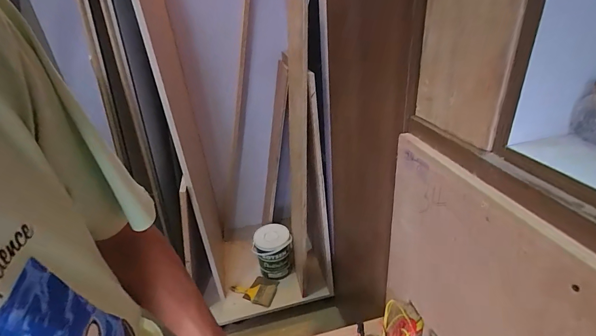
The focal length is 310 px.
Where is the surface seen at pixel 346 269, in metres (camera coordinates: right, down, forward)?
(0.211, 0.444, 1.360)

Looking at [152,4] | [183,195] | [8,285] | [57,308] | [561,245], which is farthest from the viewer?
[152,4]

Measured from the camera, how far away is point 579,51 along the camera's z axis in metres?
0.356

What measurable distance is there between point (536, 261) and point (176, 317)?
1.394ft

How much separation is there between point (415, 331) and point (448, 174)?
37.4 centimetres

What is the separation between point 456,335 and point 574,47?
0.478 m

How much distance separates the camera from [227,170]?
1769 millimetres

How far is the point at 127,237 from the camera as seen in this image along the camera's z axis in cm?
36.0

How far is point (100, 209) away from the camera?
28.6cm

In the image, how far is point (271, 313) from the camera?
1.529 m

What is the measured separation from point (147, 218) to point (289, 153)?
4.515ft

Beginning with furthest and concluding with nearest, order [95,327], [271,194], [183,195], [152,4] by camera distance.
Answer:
[271,194]
[152,4]
[183,195]
[95,327]

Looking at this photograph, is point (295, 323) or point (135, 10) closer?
point (135, 10)

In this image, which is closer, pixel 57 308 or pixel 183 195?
pixel 57 308

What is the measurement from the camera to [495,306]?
43.9 centimetres

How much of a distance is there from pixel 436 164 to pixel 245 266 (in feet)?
5.189

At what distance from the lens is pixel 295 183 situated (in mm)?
1779

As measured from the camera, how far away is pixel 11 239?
185 mm

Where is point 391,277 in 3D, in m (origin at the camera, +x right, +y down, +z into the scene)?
(0.223, 0.259, 0.737)

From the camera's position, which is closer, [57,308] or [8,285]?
[8,285]

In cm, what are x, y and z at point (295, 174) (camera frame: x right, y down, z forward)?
(-1.4, 3.7, 174.1)

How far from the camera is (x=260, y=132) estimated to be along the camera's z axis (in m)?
1.721

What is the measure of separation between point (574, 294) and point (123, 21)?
1.119 m
